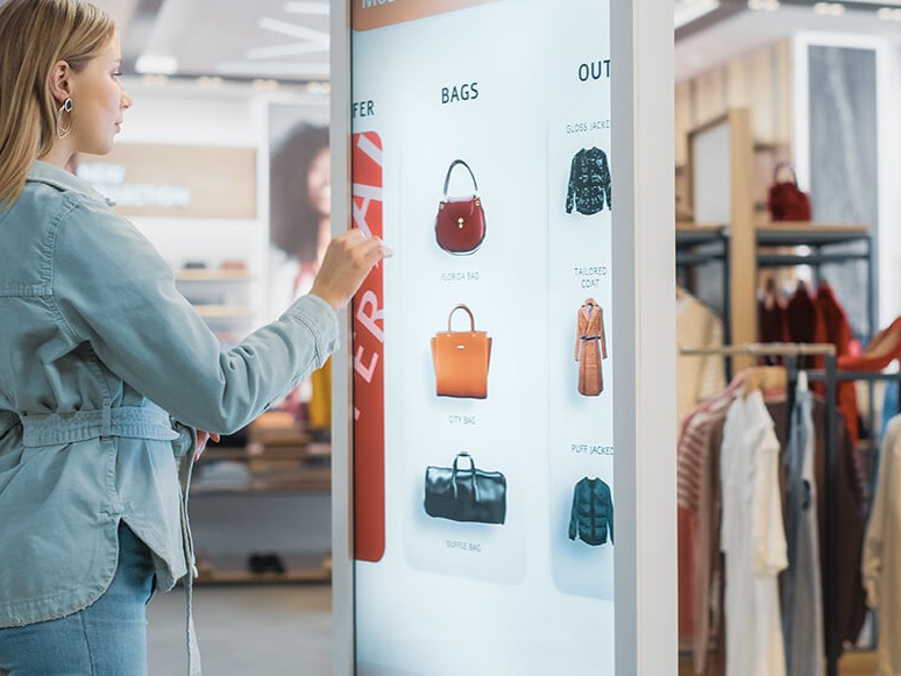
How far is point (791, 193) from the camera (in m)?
4.98
